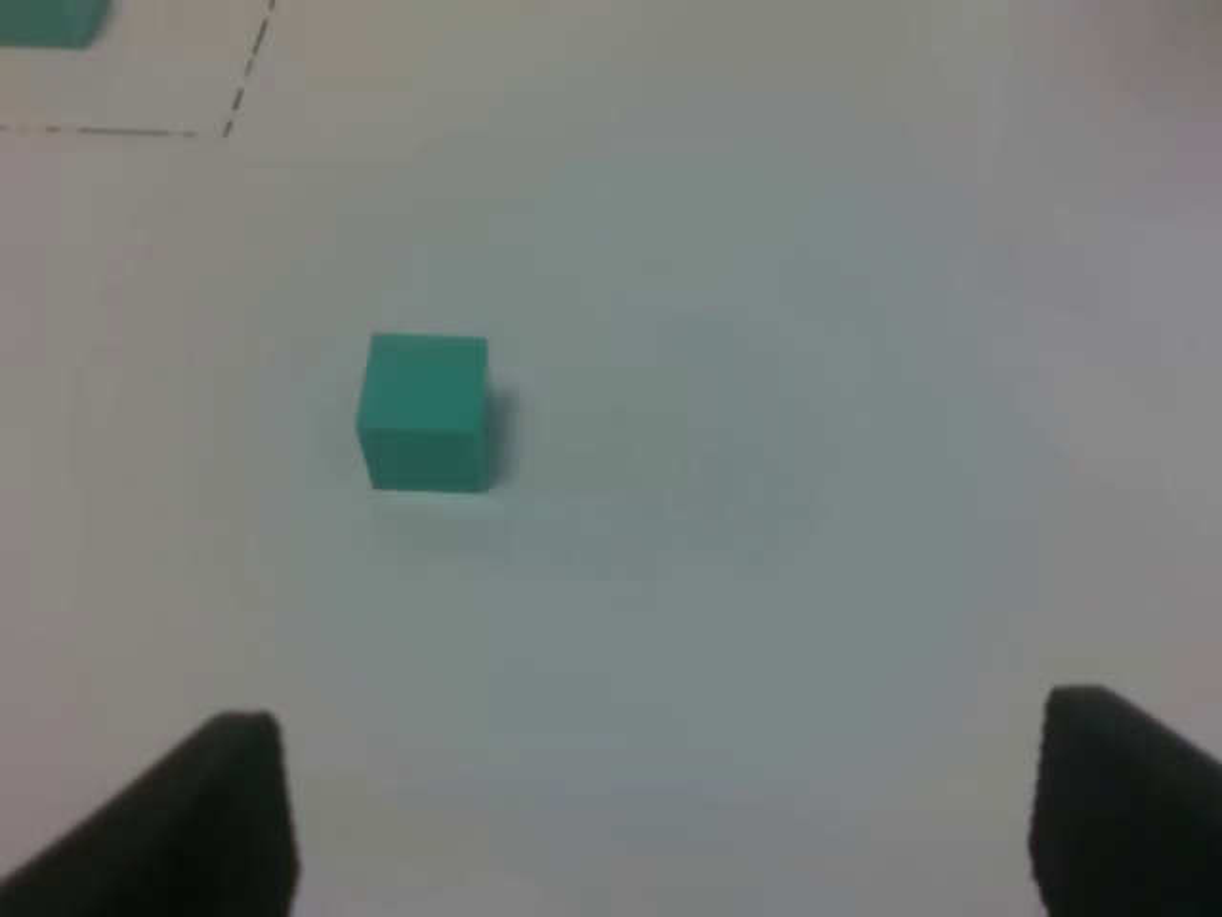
Question: Tell me the width of the loose teal block in the real world. I need it in centimetres. No need to be exact.
Answer: Around 4 centimeters

